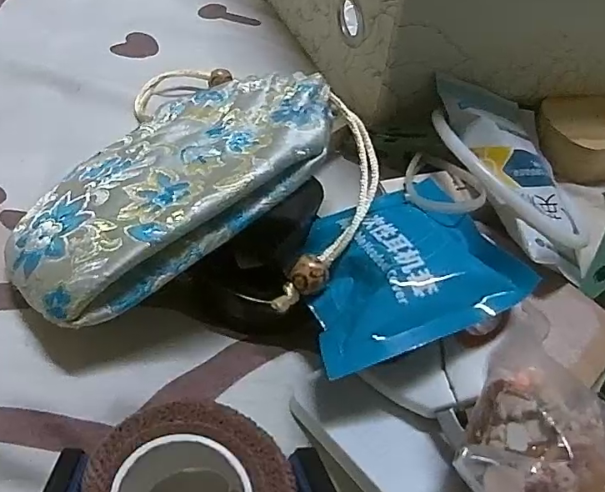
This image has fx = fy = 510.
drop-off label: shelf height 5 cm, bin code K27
Okay, the spot at pixel column 27, row 143 versus the blue sachet at column 411, row 283: which one's closer to the camera? Tell me briefly.
Pretty sure it's the blue sachet at column 411, row 283.
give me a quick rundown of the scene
A cluttered surface covered with a white cloth with dark reddish-brown patterns. A shiny floral drawstring pouch lies on the left next to a blue packet with white printing, with a white tube-like package behind them. A brown ring-shaped roll is at the bottom and a clear bag of small pieces is at the lower right.
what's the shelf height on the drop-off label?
5 cm
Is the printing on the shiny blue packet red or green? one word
White
Next: depth of the spot at pixel column 95, row 4 minus depth of the spot at pixel column 158, row 207. Tell me briefly.
That's about 139 millimetres.
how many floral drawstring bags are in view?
Just one
